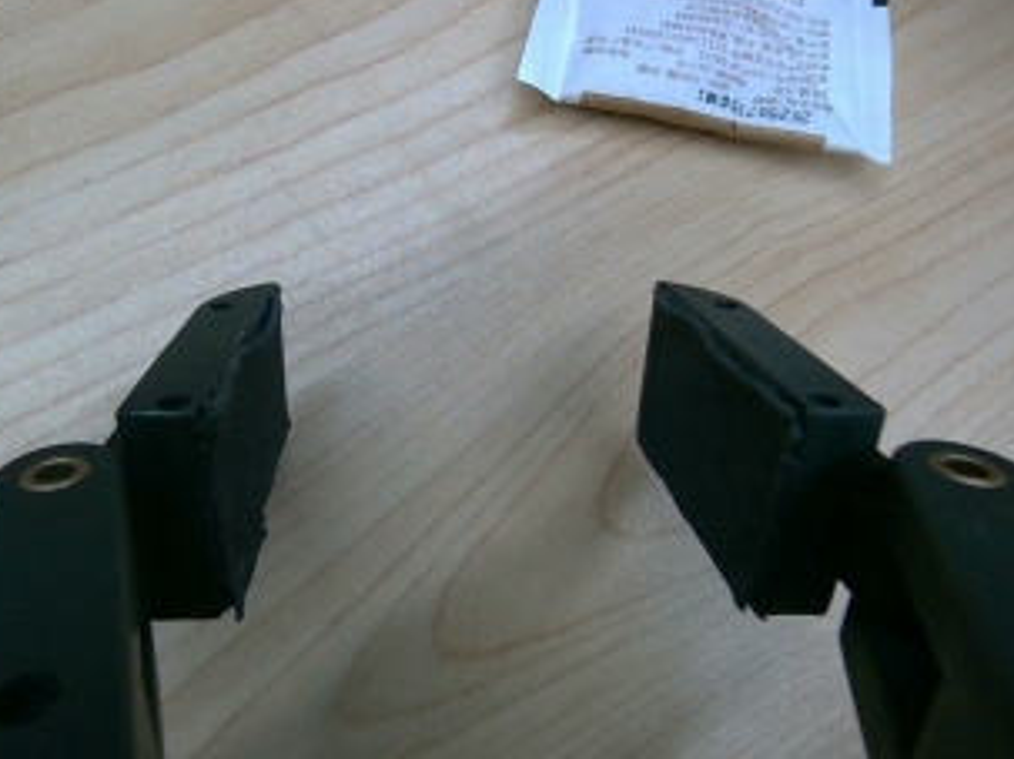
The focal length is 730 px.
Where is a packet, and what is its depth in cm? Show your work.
Pixel: (727, 48)
Edges: (532, 43), (889, 65)
Size in pixels = √((889 − 532)² + (65 − 43)²) = 358 px
Real size ≈ 6.7 cm
Depth = focal length × real size / size in pixels = 730 × 6.7 / 358 = 13.7 cm
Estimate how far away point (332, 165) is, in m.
0.125
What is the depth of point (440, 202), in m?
0.123
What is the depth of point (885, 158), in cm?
12.6
